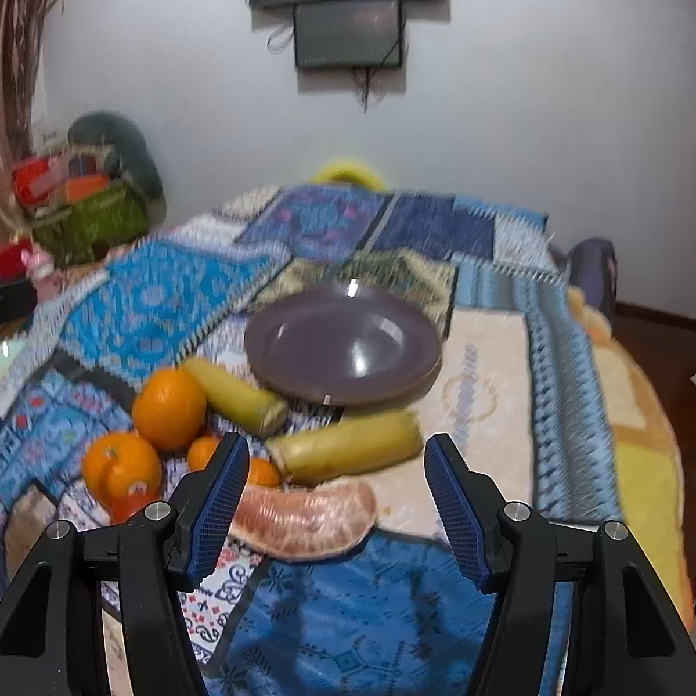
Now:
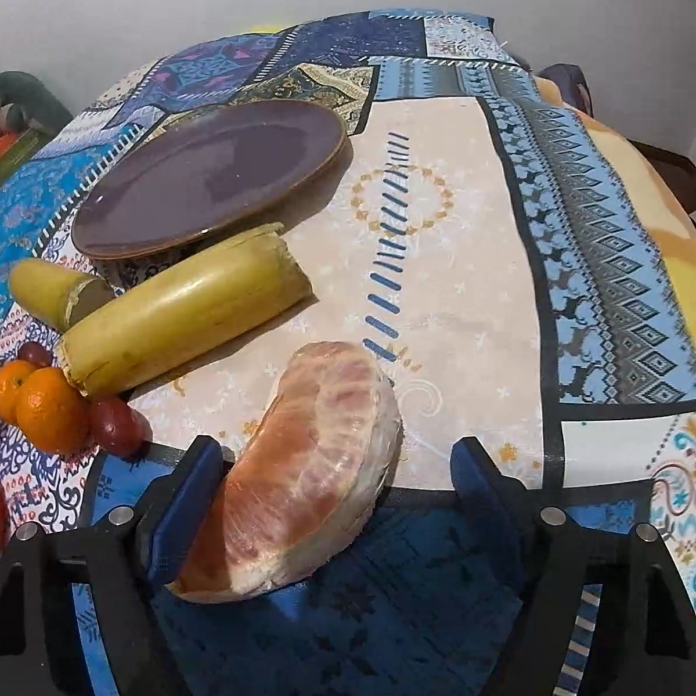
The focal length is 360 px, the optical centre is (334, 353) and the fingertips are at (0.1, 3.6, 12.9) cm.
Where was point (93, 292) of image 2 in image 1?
[282, 414]
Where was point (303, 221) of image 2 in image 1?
[415, 403]
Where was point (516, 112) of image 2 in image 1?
[547, 333]
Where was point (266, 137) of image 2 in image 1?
[389, 332]
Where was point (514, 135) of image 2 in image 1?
[542, 354]
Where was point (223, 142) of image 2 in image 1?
[357, 322]
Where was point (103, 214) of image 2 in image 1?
[267, 349]
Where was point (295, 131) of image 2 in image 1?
[410, 336]
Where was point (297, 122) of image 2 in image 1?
[411, 328]
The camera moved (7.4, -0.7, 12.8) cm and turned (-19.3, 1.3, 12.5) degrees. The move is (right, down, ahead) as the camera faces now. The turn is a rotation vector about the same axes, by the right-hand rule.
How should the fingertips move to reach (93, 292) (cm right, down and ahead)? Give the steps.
Same point in image 1: (282, 414)
Lens distortion: too large to triangulate
Estimated depth ≈ 14.7 cm
Right of the camera ≈ -11.9 cm
Down from the camera ≈ -3.0 cm
From the fingertips = (right, down, depth) − fingertips = (-11.9, -3.0, 14.7) − (0.1, 3.6, 12.9) = (-12.0, -6.6, 1.8) cm
Is that point where the fingertips would close? no
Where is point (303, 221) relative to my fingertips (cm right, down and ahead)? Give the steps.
Same point in image 1: (415, 403)
Lens distortion: small
With the camera's turn undone = (415, 403) rotated by (19.3, -1.3, -12.5) degrees = (403, 263)
Disparity in x = 403 − 303 = 100 px
Pixels from centre = 403 − 334 = 69 px
Depth = (focal length × move right − pixels from centre × move ahead) / disparity = (360 × 7.4 − 69 × 12.8) / 100 = (2664 − 883.2) / 100 = 1780.8 / 100 = 17.8 cm
Right of the camera ≈ -1.6 cm
Down from the camera ≈ -6.9 cm
From the fingertips = (right, down, depth) − fingertips = (-1.6, -6.9, 17.8) − (0.1, 3.6, 12.9) = (-1.7, -10.5, 4.9) cm
Is that point where the fingertips would close? no
